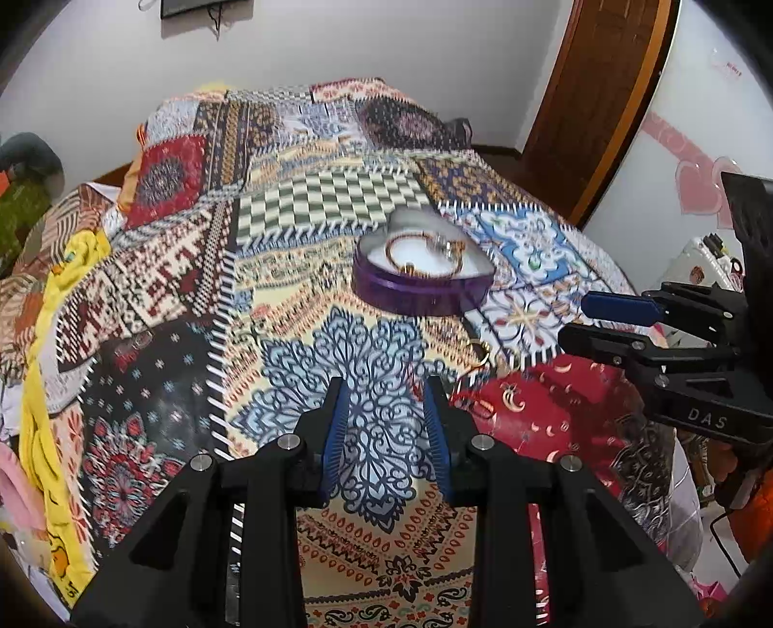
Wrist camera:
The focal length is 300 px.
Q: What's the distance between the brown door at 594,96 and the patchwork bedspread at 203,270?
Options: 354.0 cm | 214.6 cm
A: 214.6 cm
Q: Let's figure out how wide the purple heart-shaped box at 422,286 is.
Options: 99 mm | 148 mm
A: 99 mm
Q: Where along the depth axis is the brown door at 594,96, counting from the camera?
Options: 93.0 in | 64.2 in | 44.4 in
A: 44.4 in
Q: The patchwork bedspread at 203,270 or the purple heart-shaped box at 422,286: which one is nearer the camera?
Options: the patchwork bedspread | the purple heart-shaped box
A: the purple heart-shaped box
